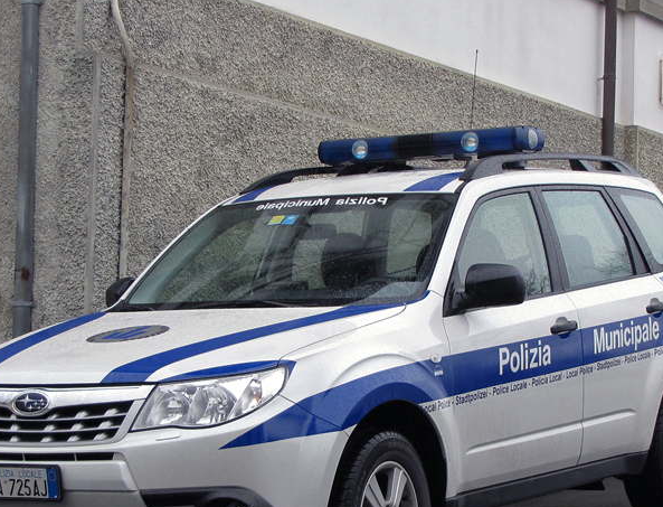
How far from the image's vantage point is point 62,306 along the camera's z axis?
8.70 m

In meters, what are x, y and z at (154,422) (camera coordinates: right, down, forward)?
(-0.62, 0.60, 4.79)

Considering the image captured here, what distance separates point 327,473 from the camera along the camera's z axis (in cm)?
490

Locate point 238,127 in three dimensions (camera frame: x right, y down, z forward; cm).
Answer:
(-67, -91, 979)

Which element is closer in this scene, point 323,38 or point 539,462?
point 539,462

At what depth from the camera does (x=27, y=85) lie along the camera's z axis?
881 cm

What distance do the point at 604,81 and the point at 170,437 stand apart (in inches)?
409

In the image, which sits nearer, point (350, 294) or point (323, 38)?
point (350, 294)

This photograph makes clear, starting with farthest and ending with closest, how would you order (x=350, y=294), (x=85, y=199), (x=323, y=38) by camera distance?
(x=323, y=38)
(x=85, y=199)
(x=350, y=294)

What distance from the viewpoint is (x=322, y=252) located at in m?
6.04

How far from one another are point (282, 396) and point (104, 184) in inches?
166

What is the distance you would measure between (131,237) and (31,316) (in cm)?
82

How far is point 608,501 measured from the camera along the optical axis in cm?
849

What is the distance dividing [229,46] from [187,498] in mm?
5583

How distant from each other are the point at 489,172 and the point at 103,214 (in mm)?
3183

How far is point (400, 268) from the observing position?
19.1ft

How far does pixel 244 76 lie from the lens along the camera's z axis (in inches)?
390

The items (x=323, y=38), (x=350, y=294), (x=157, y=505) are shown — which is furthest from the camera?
(x=323, y=38)

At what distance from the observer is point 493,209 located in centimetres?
630

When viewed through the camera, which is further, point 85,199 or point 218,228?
point 85,199

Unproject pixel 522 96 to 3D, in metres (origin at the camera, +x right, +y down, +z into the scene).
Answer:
(1.83, -1.50, 13.08)

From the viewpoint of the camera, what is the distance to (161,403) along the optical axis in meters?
4.81

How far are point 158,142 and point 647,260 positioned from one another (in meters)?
3.47
